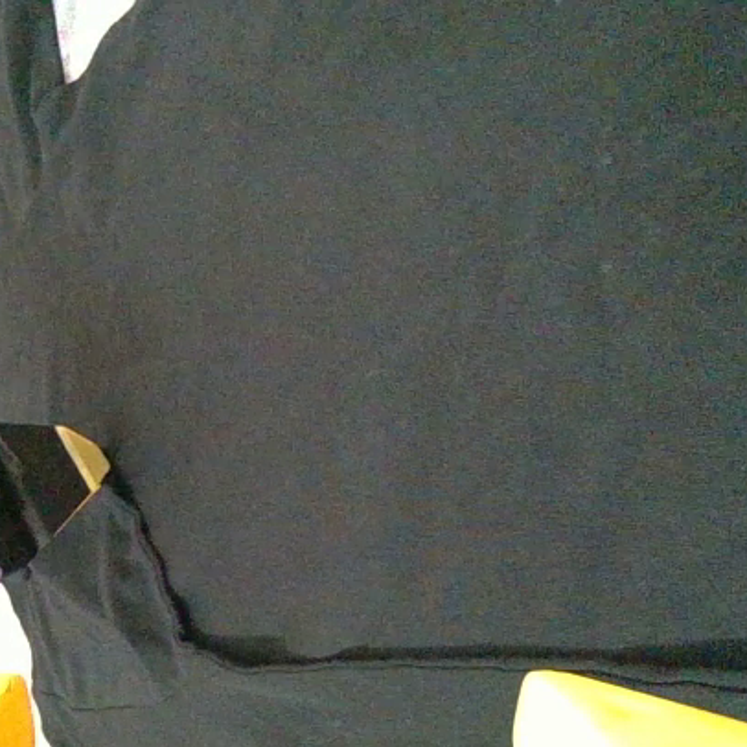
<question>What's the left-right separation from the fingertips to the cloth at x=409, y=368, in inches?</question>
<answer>right: 1.7 in</answer>
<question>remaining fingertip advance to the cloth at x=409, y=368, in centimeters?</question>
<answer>14.1 cm</answer>
